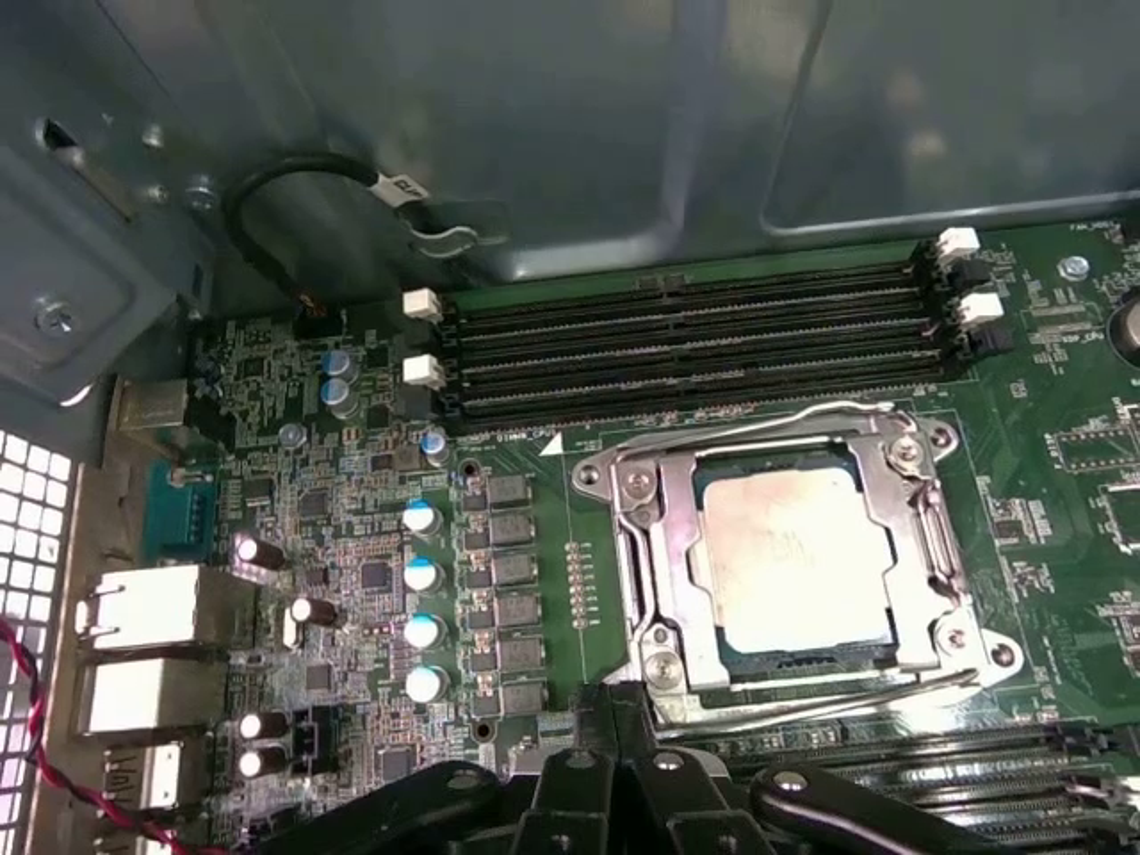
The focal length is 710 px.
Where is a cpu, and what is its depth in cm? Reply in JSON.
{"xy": [795, 556], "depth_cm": 17.4}
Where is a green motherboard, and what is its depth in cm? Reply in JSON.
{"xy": [1069, 446], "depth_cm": 18.7}
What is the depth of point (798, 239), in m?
0.208
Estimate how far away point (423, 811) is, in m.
0.093
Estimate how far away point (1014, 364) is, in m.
0.196
